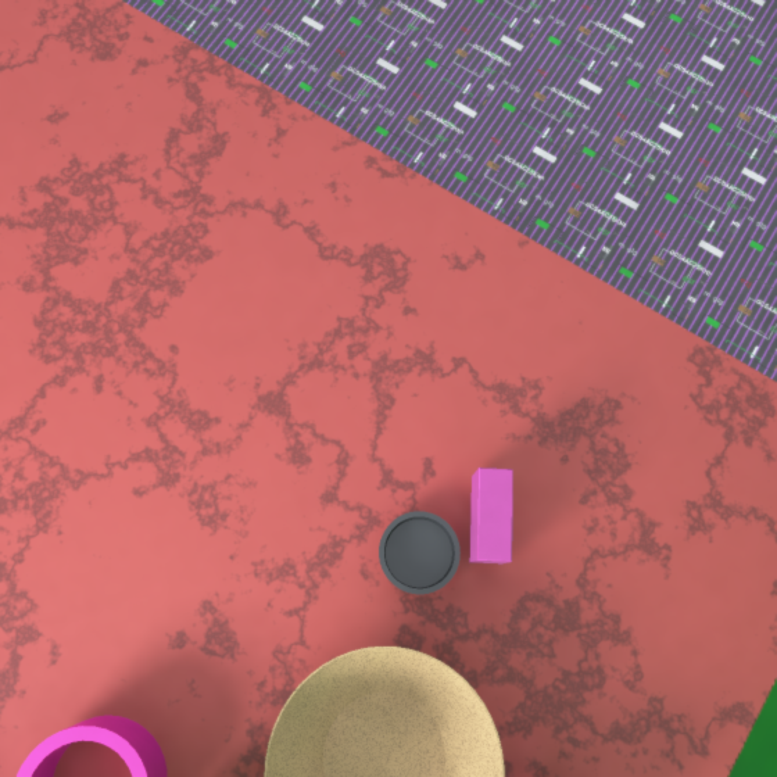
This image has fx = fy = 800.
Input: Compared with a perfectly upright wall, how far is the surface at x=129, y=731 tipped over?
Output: 0°.
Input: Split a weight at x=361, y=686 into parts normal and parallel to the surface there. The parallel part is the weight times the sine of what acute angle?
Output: 50°.
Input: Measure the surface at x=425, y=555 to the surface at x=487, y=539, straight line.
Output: 6.5 centimeters.
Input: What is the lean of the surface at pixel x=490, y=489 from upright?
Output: 90°.
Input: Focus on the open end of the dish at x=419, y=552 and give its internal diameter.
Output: 5.5 centimeters.
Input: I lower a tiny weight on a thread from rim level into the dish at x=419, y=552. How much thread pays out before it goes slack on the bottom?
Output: 1.3 centimeters.
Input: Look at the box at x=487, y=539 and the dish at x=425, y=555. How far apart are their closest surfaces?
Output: 0.9 centimeters.
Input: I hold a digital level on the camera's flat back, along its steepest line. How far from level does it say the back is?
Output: 14°.
